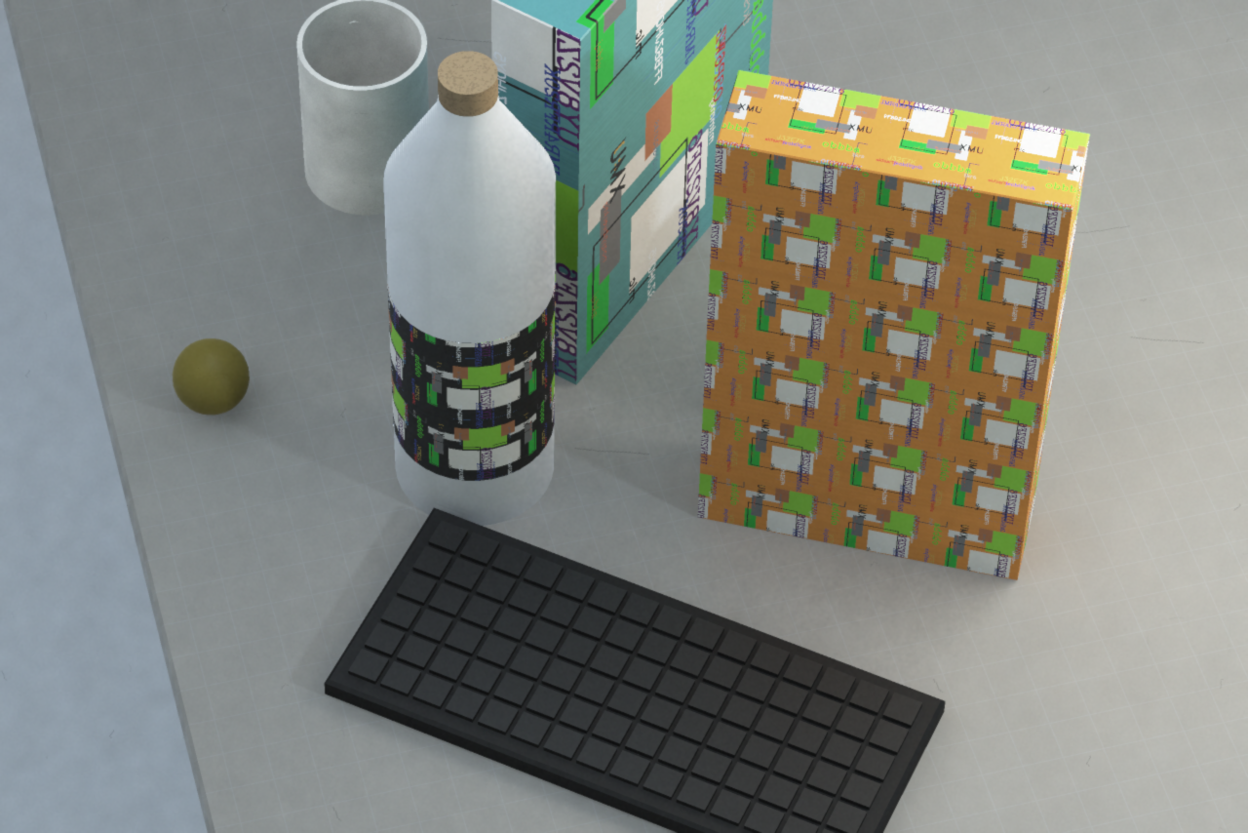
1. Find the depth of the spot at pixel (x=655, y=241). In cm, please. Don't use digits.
two hundred thirty-six centimetres
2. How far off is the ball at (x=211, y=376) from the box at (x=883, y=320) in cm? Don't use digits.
forty centimetres
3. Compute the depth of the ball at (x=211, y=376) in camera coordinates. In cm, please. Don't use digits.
two hundred thirty-one centimetres
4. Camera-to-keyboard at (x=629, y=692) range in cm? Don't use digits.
two hundred twenty centimetres
